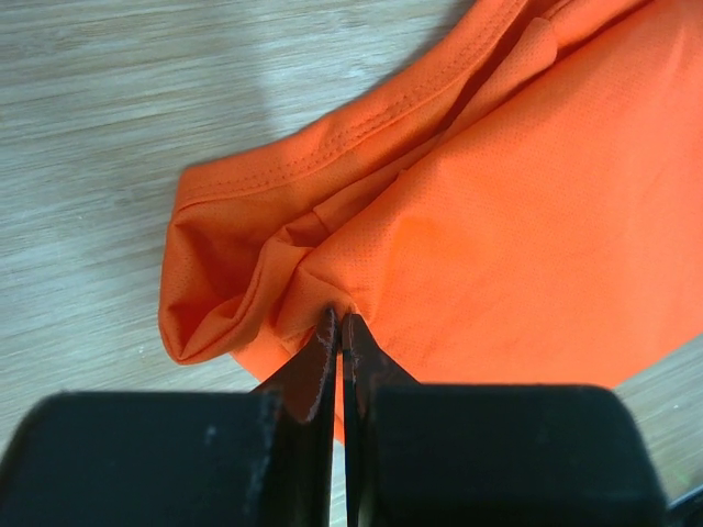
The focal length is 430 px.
Where along the depth axis is point column 662, row 265, counting from the camera?
A: 45 cm
B: 21 cm
C: 98 cm
Answer: B: 21 cm
If you measured from the camera, would point column 148, row 55 or point column 288, row 201 be closer?
A: point column 148, row 55
B: point column 288, row 201
Answer: A: point column 148, row 55
closer one? point column 490, row 379 / point column 125, row 76
A: point column 125, row 76
B: point column 490, row 379
Answer: A: point column 125, row 76
Estimate the camera's range to point column 515, row 298.
A: 19 cm
B: 28 cm
Answer: A: 19 cm
Checking: how far is point column 573, row 246 from my camera right now?
A: 11 cm
B: 4 cm
C: 18 cm
D: 7 cm
Answer: C: 18 cm
